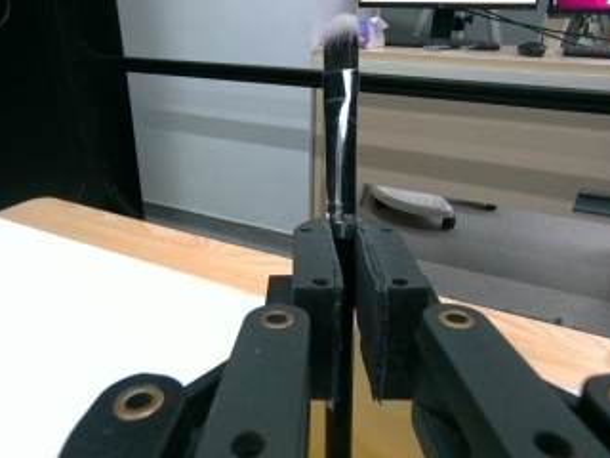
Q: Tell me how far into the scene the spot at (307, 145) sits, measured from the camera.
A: Around 1.42m.
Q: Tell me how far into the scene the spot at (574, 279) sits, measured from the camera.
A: Around 1.48m.
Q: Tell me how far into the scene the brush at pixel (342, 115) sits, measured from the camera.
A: Around 0.09m.
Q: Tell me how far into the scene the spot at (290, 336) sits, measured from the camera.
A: Around 0.07m.
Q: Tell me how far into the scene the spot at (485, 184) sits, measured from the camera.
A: Around 1.24m.
